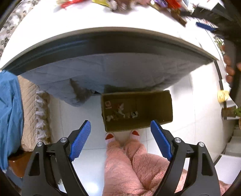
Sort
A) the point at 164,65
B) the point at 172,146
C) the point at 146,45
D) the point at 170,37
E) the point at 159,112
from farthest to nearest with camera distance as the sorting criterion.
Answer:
the point at 159,112 → the point at 164,65 → the point at 146,45 → the point at 170,37 → the point at 172,146

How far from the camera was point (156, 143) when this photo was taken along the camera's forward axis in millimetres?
820

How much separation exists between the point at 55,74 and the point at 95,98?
591 mm

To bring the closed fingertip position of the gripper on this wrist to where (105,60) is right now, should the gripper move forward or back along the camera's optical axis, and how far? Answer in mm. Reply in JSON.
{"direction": "forward", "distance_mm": 76}

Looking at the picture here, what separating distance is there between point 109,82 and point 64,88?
7.80 inches

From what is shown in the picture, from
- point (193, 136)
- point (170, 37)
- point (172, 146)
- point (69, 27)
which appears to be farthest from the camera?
point (193, 136)

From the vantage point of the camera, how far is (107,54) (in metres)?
0.182

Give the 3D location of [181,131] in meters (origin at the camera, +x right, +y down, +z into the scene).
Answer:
(0.710, 0.402, 0.880)

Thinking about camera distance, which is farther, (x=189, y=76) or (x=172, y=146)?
(x=189, y=76)

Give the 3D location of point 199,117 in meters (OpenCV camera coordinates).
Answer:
(1.130, 0.273, 0.956)

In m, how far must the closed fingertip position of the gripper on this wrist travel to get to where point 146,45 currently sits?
0.147

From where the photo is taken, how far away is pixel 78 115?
753mm

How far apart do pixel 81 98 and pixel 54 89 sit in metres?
0.221

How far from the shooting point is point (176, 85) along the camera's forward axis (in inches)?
37.18

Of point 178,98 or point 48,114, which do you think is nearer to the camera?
point 48,114

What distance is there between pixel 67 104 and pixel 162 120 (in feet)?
2.595

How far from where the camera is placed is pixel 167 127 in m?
0.857

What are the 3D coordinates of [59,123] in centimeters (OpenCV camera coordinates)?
(-58.1, 24.4, 70.8)

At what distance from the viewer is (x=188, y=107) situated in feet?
3.082

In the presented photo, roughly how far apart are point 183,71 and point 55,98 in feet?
3.286

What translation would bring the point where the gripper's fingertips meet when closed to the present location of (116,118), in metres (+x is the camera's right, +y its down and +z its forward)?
(-0.034, 0.135, 0.635)

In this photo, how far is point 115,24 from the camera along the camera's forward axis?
0.104 metres

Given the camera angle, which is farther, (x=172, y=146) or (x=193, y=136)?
(x=193, y=136)

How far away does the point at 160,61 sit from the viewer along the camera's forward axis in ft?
0.776

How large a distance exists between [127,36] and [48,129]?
911 mm

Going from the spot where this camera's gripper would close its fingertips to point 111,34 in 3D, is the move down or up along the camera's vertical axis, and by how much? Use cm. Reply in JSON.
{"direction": "up", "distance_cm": 13.0}

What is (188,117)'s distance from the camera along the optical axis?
92.2 centimetres
